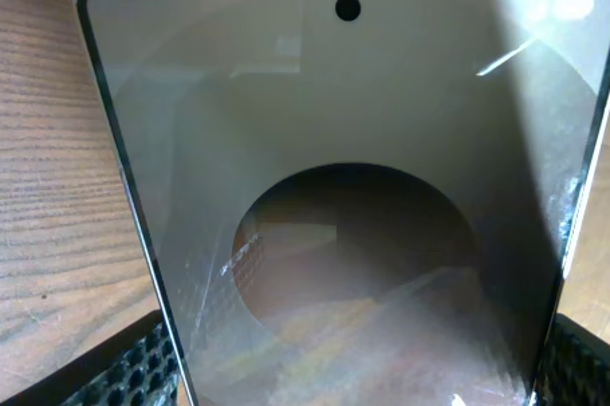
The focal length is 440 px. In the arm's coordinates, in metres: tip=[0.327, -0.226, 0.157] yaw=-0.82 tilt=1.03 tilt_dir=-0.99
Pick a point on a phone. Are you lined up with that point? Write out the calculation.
Phone: pixel (358, 109)
Going straight down, the gripper lands at: (355, 338)
Error right in the picture: about 0.005 m
Error up in the picture: about 0.052 m
Picture right, in the arm's axes = (cos(yaw), sin(yaw)) = (cos(-0.82), sin(-0.82)) = (0.682, -0.731)
Picture up, in the arm's axes = (-sin(yaw), cos(yaw)) = (0.731, 0.682)
Move = error right * picture right + error up * picture up = 0.005 * (0.682, -0.731) + 0.052 * (0.731, 0.682) = (0.041, 0.032) m
Target = tip + move = (0.327, -0.226) + (0.041, 0.032) = (0.368, -0.194) m
Distance to move = sqrt(0.041^2 + 0.032^2) = 0.052 m
Lined up (within 0.02 m)? 0.052 >= 0.02, so no
